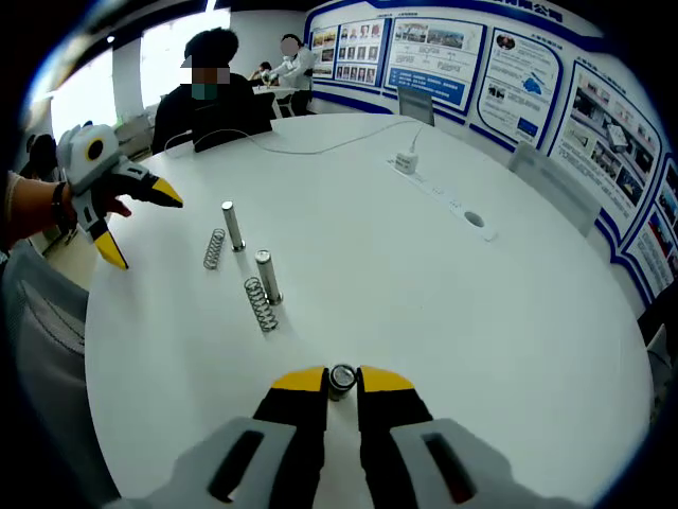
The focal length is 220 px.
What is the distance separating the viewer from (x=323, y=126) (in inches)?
23.10

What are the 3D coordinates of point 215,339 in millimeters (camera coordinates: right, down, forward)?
(-109, 67, 160)

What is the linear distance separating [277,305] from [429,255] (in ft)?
0.599

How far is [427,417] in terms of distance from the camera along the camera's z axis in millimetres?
57

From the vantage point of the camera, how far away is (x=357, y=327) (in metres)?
0.186

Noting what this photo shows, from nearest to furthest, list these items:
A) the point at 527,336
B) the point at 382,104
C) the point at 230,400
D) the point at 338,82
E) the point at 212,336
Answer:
1. the point at 230,400
2. the point at 212,336
3. the point at 527,336
4. the point at 382,104
5. the point at 338,82

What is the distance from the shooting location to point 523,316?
0.675 feet

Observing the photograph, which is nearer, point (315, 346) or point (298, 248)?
point (315, 346)

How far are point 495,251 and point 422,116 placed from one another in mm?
1859

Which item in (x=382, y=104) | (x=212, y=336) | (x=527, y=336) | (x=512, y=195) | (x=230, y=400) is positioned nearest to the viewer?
(x=230, y=400)

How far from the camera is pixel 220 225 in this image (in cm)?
25.5

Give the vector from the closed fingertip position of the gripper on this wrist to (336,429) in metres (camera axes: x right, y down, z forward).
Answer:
(-0.009, 0.059, 0.002)

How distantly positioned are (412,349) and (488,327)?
3.84 inches

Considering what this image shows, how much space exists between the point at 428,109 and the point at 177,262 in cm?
216.3

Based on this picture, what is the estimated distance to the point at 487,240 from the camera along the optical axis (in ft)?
0.971

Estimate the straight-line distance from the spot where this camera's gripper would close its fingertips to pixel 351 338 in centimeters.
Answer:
5.4

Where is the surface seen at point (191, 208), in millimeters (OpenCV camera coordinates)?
(-231, -80, 275)

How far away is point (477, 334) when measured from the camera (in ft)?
0.618

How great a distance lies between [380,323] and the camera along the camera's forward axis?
19.0 cm

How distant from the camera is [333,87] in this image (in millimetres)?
2898

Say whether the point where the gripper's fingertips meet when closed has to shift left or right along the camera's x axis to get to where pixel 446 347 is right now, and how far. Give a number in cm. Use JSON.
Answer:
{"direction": "right", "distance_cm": 9.0}

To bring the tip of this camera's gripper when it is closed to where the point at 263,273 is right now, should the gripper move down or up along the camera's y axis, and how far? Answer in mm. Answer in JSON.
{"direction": "up", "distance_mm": 53}

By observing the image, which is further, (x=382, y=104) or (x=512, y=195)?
(x=382, y=104)

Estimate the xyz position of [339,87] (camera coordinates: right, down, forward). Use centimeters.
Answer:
(-6.2, -279.4, 279.5)

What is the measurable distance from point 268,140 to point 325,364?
524mm

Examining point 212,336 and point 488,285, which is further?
point 488,285

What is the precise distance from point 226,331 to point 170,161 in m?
0.528
